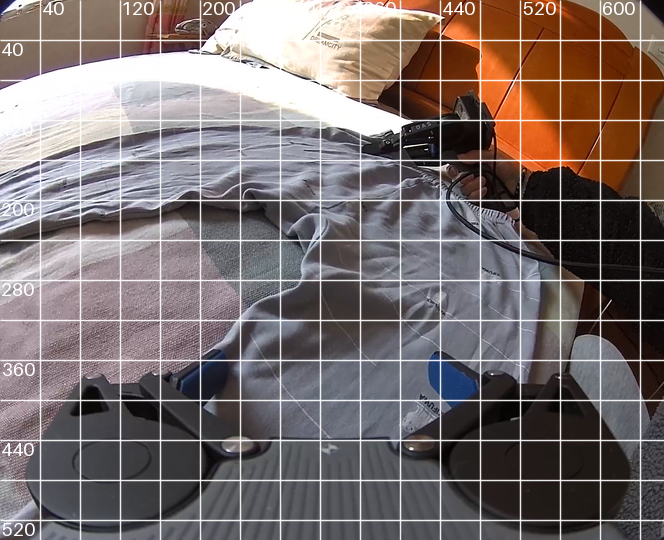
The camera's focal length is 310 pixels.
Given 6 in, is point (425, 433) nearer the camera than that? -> yep
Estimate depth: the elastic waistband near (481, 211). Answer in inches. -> 14.3 in
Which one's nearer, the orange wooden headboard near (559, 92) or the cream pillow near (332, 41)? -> the orange wooden headboard
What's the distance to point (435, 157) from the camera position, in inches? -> 16.4 in
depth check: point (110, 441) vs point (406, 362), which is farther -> point (406, 362)
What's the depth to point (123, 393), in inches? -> 3.1 in
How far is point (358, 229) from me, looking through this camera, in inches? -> 10.5 in
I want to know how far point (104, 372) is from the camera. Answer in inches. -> 4.9 in
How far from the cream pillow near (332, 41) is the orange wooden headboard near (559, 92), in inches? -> 24.1 in
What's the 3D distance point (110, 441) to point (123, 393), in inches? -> 1.3 in
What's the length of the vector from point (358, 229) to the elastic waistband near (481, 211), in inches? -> 8.1 in
